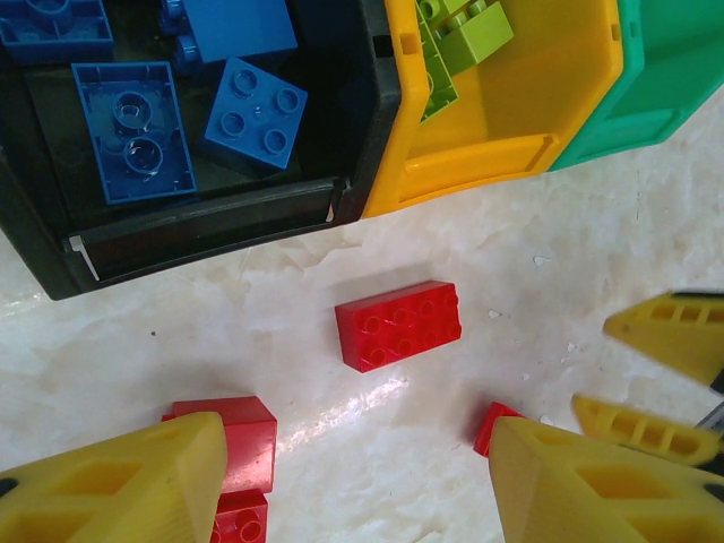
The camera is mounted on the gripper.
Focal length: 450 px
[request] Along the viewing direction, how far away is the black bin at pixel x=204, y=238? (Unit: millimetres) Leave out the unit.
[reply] 164
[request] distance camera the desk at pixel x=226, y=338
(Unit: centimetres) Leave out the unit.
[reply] 20.5
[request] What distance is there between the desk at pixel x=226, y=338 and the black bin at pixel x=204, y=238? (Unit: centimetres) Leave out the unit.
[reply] 5.9
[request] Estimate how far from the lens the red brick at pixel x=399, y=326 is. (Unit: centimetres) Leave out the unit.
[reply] 22.5
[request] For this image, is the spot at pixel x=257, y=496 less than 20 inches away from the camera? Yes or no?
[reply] yes
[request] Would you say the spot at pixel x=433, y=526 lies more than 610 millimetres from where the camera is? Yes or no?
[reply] no
